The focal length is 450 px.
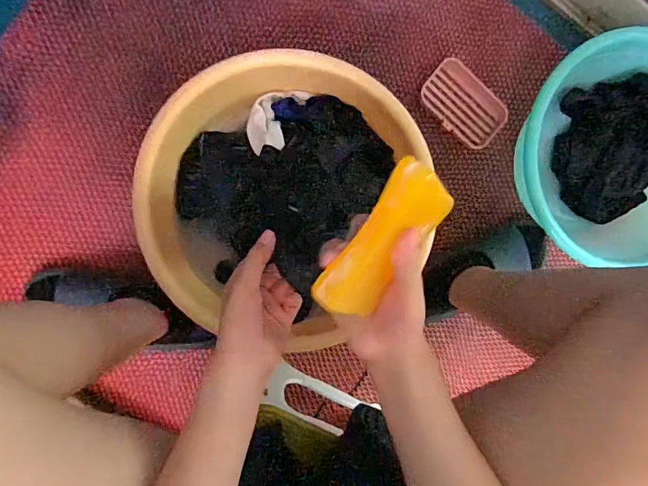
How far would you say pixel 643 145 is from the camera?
650 millimetres

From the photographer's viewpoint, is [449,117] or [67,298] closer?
[67,298]

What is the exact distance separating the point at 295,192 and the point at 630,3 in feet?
1.761

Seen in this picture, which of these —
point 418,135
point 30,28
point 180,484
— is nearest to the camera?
point 180,484

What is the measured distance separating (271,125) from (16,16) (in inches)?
14.13

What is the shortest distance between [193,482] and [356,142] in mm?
445

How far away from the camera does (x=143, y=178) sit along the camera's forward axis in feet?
1.777

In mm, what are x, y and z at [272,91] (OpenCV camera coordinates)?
(-65, -200, 607)

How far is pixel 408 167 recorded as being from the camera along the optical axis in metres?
0.257

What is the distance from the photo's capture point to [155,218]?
0.560 m

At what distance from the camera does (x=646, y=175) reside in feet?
2.170

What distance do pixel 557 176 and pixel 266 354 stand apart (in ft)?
1.901

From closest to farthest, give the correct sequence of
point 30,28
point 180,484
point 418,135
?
point 180,484 < point 418,135 < point 30,28

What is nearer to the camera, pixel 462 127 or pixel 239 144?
pixel 239 144

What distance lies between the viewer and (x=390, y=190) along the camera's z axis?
0.853 feet

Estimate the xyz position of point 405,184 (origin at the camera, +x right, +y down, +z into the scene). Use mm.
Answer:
(48, -34, 258)

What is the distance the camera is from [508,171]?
26.49 inches

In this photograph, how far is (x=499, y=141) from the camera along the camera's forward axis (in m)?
0.672

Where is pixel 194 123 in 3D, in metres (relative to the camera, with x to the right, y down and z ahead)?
(-0.159, -0.149, 0.576)

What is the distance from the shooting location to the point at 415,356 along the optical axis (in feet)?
1.033

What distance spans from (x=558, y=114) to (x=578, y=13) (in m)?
0.150

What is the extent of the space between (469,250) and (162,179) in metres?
0.462

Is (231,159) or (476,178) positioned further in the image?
(476,178)
